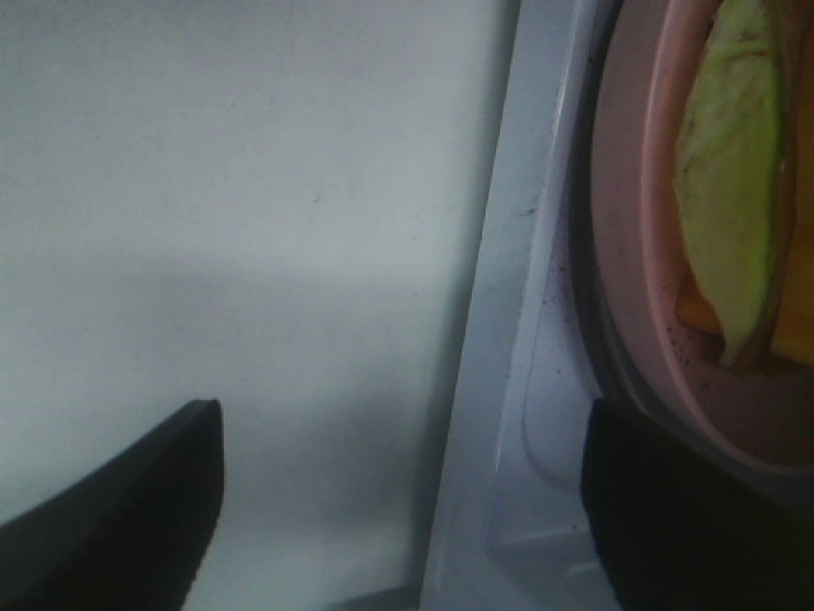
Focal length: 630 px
* **fingertips to the pink plate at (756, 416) along approach axis (cm):** 7.5
* **end effector lateral offset to the pink plate (cm):** right by 11.5
